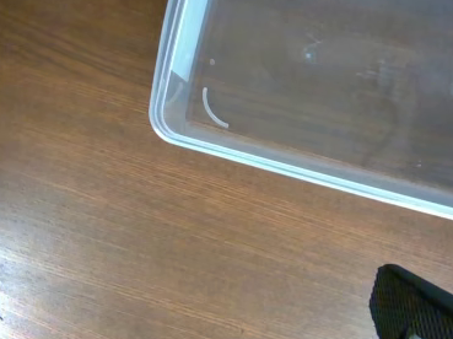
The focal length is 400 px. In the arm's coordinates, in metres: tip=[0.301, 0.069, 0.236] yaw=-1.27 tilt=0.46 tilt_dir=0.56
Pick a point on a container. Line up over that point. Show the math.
Container: at (366, 68)
Going straight down, the gripper lands at: (221, 183)
Error right in the picture ~ 0.117 m
Error up in the picture ~ 0.097 m
Picture right, in the arm's axes = (cos(yaw), sin(yaw)) = (cos(-1.27), sin(-1.27)) = (0.296, -0.955)
Picture up, in the arm's axes = (-sin(yaw), cos(yaw)) = (0.955, 0.296)
Move = error right * picture right + error up * picture up = 0.117 * (0.296, -0.955) + 0.097 * (0.955, 0.296) = (0.127, -0.083) m
Target = tip + move = (0.301, 0.069) + (0.127, -0.083) = (0.428, -0.014) m
Length of the move = sqrt(0.127**2 + (-0.083)**2) = 0.152 m
Lined up before the move (within 0.02 m)? 0.152 >= 0.02, so no
